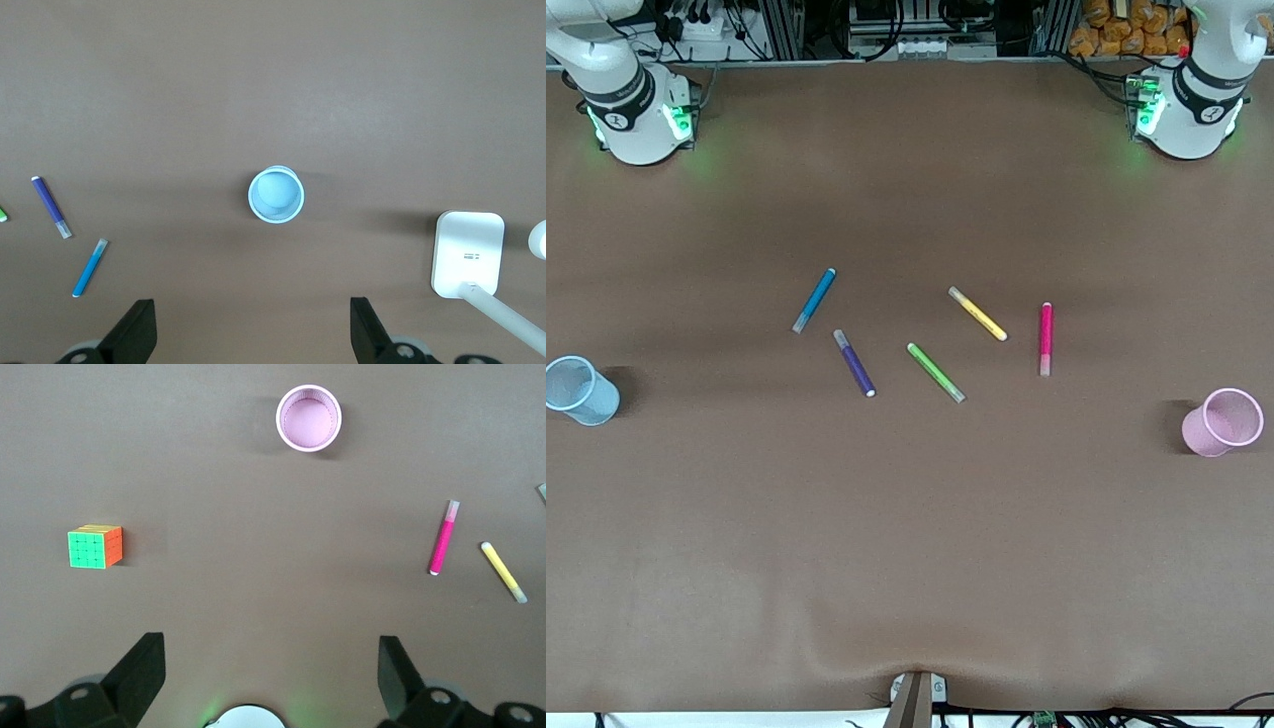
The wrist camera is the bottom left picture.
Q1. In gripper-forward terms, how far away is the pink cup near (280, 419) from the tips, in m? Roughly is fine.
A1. 0.36 m

